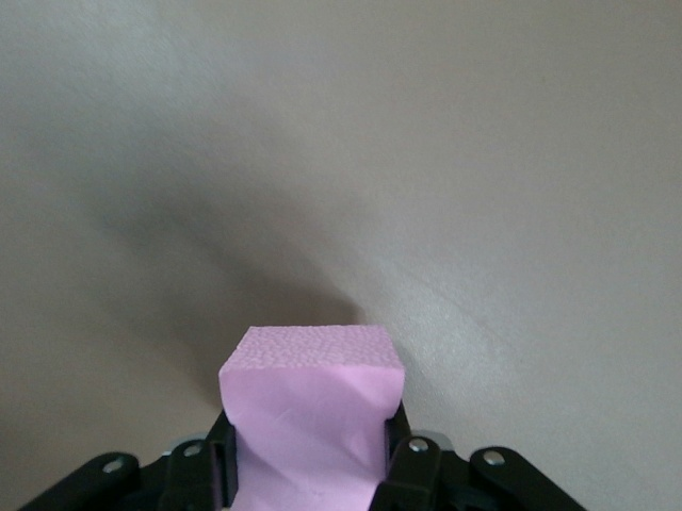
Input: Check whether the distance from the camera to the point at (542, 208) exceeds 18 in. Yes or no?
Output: No
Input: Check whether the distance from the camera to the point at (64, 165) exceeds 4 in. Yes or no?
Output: Yes
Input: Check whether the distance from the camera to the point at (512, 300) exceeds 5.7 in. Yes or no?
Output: Yes
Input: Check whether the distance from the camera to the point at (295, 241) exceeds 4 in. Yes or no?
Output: Yes
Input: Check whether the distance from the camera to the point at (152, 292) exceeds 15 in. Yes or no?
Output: No
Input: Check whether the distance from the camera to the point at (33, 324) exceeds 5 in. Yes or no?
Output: Yes
